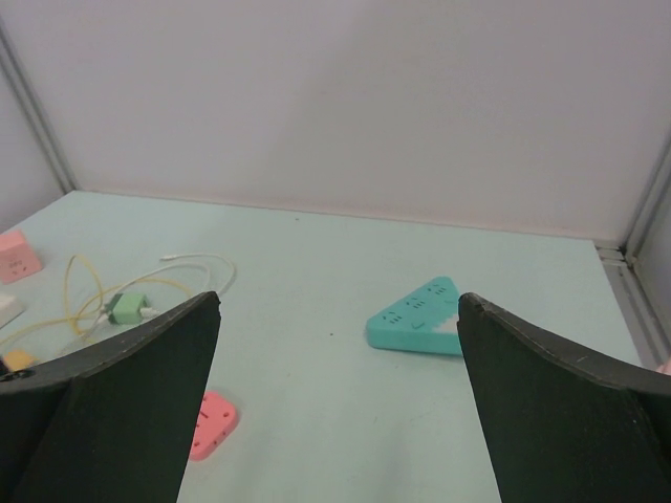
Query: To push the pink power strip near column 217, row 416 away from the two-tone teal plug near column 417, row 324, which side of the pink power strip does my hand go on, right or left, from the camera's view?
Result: Right.
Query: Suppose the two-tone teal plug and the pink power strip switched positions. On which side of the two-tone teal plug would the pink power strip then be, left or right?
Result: Right.
